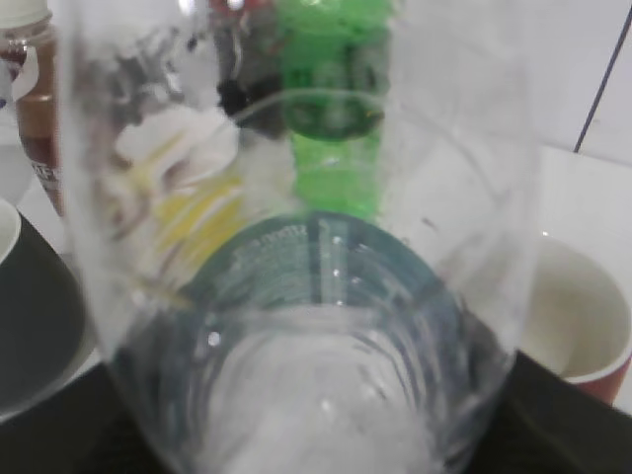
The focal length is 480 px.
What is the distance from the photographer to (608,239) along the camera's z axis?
347 millimetres

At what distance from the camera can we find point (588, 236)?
35.1 cm

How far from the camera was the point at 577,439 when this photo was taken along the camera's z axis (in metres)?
0.061

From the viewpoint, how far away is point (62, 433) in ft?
0.203

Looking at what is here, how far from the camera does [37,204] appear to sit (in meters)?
0.432

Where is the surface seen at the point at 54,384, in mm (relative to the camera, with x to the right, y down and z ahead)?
(-160, 100, 296)

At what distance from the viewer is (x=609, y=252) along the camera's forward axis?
1.110 ft

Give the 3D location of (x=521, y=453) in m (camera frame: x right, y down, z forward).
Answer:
(0.025, 0.029, 0.061)

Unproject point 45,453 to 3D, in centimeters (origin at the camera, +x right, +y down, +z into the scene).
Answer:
(-3.2, 2.7, 5.7)

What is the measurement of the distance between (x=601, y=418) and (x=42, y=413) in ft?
0.253

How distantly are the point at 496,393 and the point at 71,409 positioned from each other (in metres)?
0.062

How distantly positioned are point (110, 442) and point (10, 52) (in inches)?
12.55

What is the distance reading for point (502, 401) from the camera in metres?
0.072

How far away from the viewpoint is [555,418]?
0.220 feet

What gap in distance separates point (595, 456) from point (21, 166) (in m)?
0.540

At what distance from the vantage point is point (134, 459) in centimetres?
6.2
